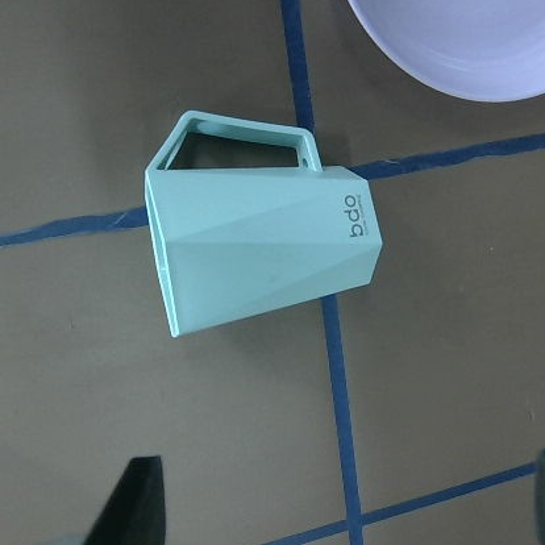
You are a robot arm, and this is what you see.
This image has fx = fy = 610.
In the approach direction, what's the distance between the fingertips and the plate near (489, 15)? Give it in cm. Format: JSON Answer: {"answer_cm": 20.6}
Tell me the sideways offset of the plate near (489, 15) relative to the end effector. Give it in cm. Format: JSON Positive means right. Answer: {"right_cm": 9.4}
